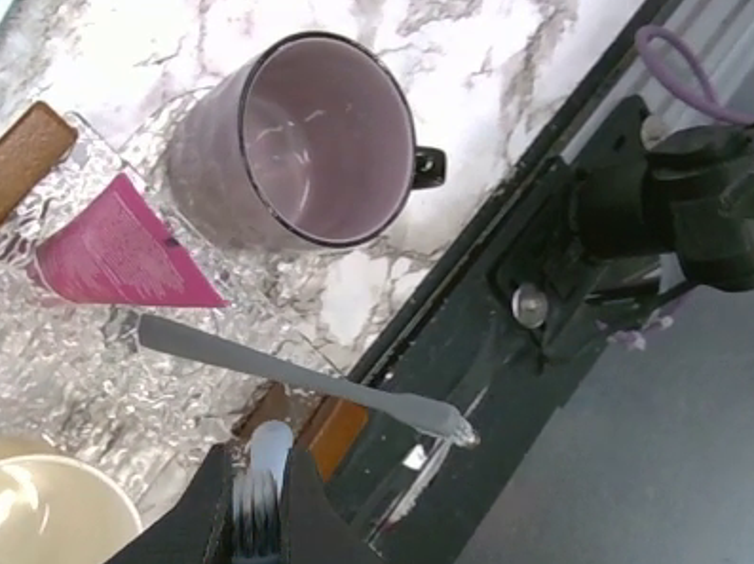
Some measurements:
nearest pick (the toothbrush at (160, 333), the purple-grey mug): toothbrush
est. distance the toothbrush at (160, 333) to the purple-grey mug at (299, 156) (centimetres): 13.2
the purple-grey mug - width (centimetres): 11.0
